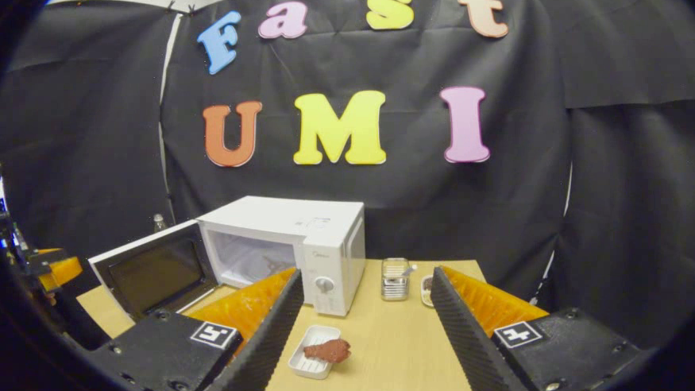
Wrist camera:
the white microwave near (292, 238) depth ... 22.4 inches
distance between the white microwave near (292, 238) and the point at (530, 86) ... 39.3 inches
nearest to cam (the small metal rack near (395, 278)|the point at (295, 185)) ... the small metal rack near (395, 278)
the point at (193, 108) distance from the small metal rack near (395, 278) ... 47.8 inches
